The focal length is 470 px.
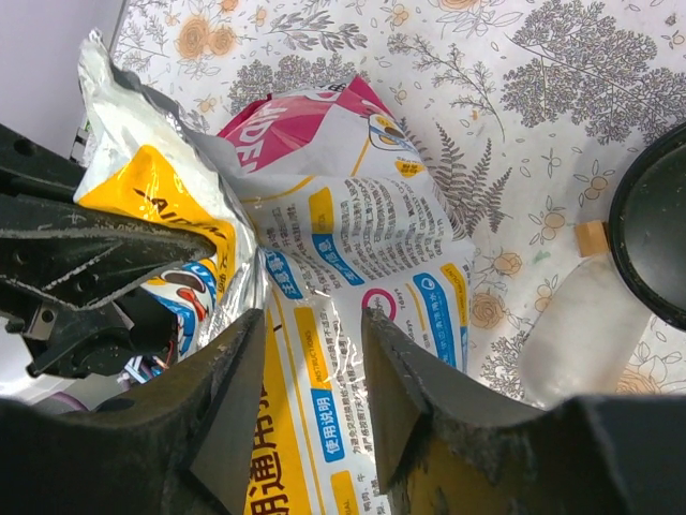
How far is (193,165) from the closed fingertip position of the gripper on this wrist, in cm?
6.5

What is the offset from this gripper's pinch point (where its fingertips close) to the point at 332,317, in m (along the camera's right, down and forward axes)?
(0.006, 0.004, 0.036)

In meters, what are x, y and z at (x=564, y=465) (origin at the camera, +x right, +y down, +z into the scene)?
(0.017, 0.016, 0.036)

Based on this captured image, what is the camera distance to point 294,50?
17.05 inches

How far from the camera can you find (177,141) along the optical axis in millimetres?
150

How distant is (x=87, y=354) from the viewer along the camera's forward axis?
14.71 inches

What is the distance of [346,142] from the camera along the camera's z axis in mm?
252

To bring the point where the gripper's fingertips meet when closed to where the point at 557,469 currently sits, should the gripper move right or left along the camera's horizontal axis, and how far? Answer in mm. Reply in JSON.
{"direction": "right", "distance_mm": 27}

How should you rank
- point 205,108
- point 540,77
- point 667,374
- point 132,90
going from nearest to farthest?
1. point 132,90
2. point 667,374
3. point 540,77
4. point 205,108

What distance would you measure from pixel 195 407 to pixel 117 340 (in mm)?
367

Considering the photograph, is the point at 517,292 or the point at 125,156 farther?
the point at 517,292

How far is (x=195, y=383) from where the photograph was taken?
8.3 centimetres

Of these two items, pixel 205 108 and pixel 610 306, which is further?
pixel 205 108

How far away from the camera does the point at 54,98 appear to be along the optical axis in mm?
591

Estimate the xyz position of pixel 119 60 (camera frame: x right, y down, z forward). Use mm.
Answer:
(-268, -235, 538)

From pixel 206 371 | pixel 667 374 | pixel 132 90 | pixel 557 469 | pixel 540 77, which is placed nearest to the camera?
pixel 557 469

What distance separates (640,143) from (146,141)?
0.314m

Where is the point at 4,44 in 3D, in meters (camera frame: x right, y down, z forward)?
(-0.399, -0.251, 0.519)

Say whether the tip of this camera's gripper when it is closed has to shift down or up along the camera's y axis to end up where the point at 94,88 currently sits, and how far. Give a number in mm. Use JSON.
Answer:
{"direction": "up", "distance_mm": 74}

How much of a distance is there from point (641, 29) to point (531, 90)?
7.3cm

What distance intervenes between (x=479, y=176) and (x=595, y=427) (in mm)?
348

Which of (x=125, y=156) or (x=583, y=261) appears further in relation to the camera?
(x=583, y=261)

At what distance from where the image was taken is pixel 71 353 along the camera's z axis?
367 mm

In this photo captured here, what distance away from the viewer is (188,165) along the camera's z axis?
154 millimetres

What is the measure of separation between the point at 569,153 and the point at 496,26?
0.370 feet

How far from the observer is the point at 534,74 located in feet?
1.136
